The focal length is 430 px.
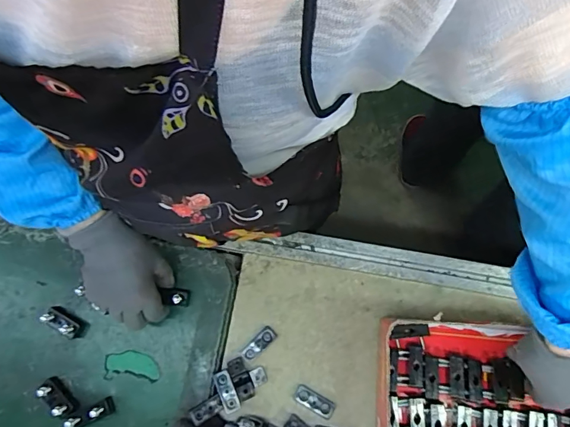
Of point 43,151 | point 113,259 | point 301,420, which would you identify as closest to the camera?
point 43,151

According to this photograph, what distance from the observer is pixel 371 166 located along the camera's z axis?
1471 millimetres

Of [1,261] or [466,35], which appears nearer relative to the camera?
[466,35]

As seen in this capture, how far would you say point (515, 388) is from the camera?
0.517m

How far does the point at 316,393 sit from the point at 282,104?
0.403m

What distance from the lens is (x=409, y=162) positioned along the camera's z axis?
144.1 centimetres

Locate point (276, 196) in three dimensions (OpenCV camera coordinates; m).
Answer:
(-0.009, -0.018, 0.432)

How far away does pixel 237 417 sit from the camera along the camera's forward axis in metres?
0.527

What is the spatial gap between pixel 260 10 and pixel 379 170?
4.282 ft

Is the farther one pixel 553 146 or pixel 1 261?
pixel 1 261

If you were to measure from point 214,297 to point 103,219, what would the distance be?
0.571ft

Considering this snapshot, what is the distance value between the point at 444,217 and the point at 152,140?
1.254 meters

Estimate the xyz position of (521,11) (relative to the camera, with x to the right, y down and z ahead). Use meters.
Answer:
(0.120, -0.103, 0.218)

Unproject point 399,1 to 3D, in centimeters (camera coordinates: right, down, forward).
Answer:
(6.1, -11.2, 22.7)

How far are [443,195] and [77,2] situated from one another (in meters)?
1.344

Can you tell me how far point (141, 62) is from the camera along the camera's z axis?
222 mm

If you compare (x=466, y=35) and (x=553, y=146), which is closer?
(x=466, y=35)

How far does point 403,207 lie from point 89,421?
1.141 metres

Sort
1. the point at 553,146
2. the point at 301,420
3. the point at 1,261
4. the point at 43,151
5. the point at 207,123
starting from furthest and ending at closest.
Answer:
the point at 1,261, the point at 301,420, the point at 43,151, the point at 553,146, the point at 207,123

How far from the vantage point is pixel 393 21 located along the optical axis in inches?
9.44

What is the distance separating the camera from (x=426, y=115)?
141.8 centimetres

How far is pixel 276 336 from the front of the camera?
556 mm

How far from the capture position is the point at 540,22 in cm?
22.5
